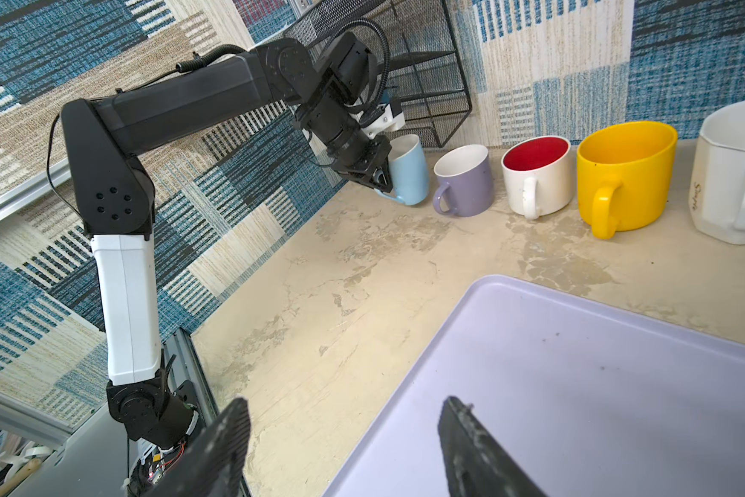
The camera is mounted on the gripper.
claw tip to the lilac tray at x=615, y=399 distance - 29.6 centimetres
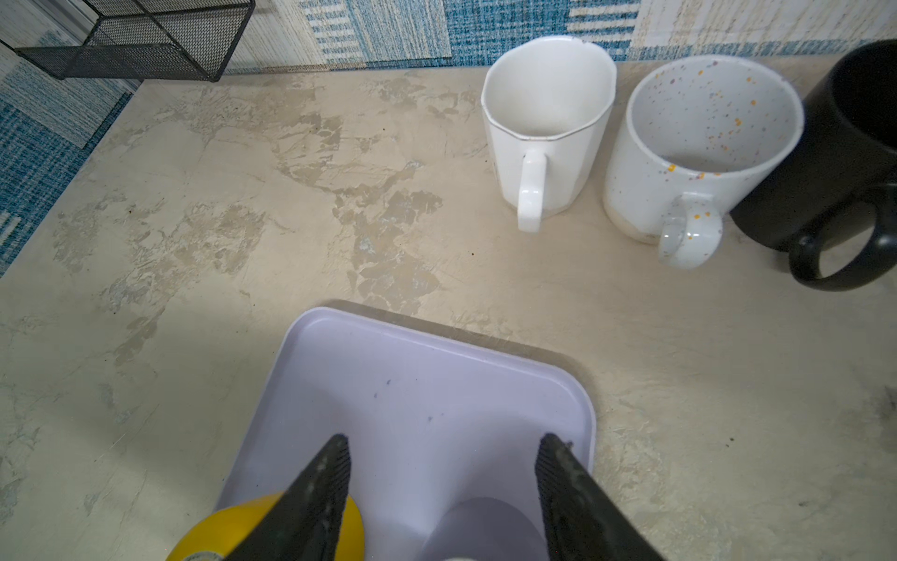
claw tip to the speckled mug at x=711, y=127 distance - 28.7 centimetres
